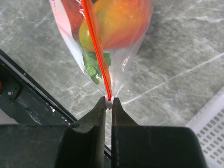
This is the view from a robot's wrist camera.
Given the point at <48, 131> and the point at <171, 94>, return the one farther from the camera. -> The point at <171, 94>.
please estimate depth for the point at <162, 7>
Use centimeters. -> 27.1 centimeters.
In the actual world, the point at <199, 125> is how far from the point at <126, 82>? Use centimeters. -> 17.1 centimeters.
depth from camera for the point at <126, 82>
Use centimeters. -> 31.1 centimeters.
Give me the depth of the point at <215, 81>. Use centimeters. -> 26.3 centimeters.
